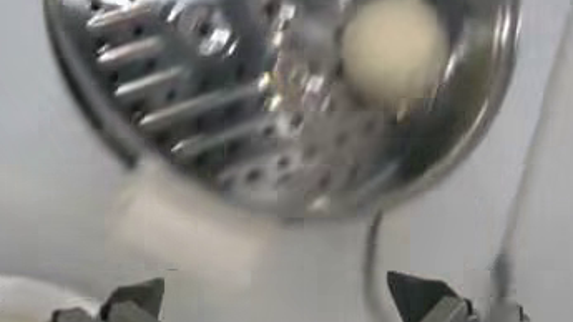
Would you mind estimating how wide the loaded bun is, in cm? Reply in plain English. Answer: Somewhere near 7.0 cm.
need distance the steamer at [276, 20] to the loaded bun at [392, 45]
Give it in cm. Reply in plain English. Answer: Roughly 8.1 cm in a straight line.
